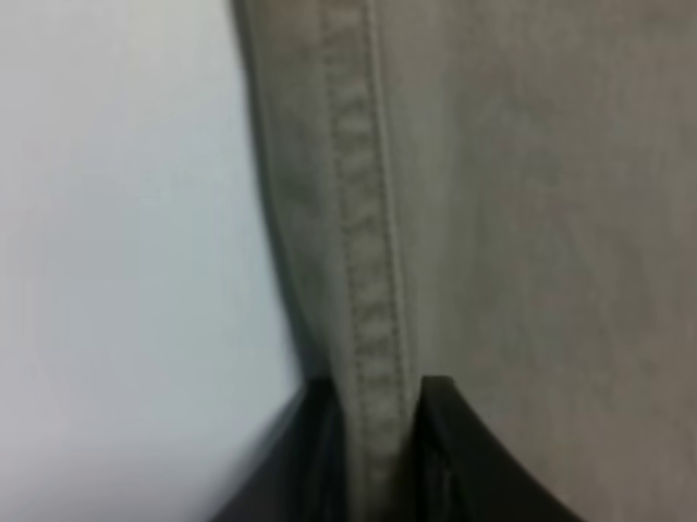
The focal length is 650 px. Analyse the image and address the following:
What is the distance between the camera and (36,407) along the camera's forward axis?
0.111m

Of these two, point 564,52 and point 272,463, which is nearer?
point 272,463

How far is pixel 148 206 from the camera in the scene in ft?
0.364

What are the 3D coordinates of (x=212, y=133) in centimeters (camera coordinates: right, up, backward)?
(-2.3, 2.3, -11.2)

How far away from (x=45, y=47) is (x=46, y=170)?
0.063 feet

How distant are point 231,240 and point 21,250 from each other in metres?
0.033

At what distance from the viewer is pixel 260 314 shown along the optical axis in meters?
0.119

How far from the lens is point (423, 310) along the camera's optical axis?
0.403 feet

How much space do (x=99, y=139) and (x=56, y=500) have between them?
0.204 ft

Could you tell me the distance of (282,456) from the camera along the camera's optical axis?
91 millimetres

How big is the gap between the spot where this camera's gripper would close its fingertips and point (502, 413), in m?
0.027

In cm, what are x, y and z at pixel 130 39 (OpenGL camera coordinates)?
(-3.5, 3.6, -10.7)

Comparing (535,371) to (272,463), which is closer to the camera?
(272,463)

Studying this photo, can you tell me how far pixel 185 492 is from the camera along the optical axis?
0.120 m

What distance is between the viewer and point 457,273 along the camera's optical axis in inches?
4.89

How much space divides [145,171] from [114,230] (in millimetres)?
11

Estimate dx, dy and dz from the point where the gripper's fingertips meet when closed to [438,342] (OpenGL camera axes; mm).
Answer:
(13, 16, -4)

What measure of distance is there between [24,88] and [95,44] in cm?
1.3

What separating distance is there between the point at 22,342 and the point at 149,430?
0.026 metres

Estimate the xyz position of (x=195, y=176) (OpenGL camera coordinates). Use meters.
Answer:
(-0.026, 0.015, -0.112)

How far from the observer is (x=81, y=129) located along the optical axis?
10.6 centimetres

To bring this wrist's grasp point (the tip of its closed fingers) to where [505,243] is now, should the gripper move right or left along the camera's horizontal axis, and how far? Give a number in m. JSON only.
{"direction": "right", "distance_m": 0.026}

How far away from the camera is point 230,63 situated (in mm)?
112
